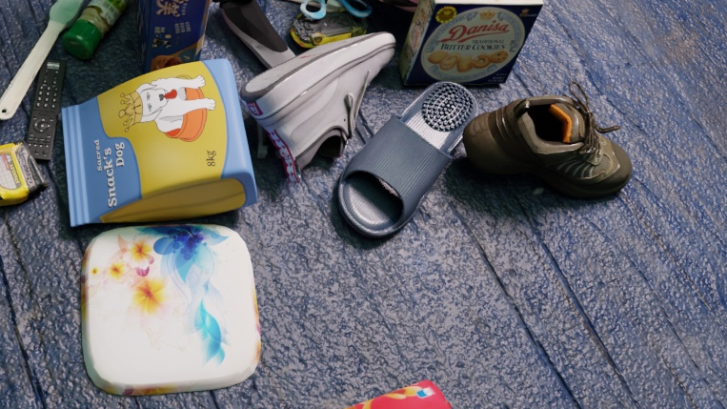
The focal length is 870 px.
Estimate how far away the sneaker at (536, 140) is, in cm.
104.7
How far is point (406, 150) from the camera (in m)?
1.01
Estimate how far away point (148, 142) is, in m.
0.93
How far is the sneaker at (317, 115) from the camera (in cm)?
106.5
